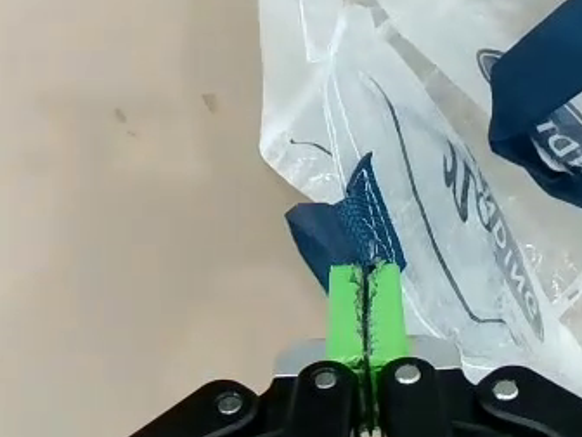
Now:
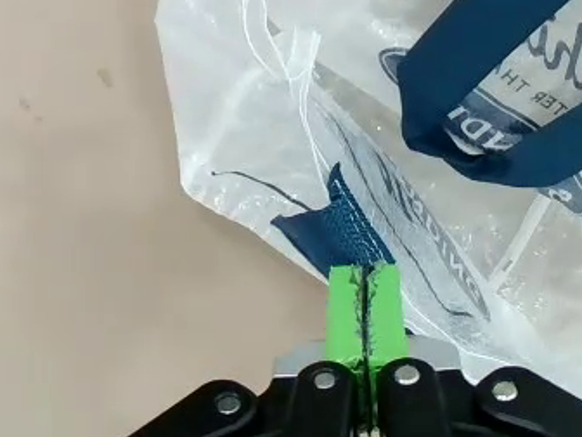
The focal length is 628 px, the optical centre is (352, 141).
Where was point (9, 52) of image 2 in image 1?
[114, 58]
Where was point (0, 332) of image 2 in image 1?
[57, 335]
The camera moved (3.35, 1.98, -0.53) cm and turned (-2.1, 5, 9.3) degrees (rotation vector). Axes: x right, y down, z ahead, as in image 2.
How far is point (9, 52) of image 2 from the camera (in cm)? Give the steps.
Same point in image 1: (114, 58)
Lens distortion: too large to triangulate
Depth ≈ 37.4 cm
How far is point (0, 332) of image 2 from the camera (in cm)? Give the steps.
Same point in image 1: (57, 335)
Lens distortion: too large to triangulate
Depth ≈ 38.1 cm
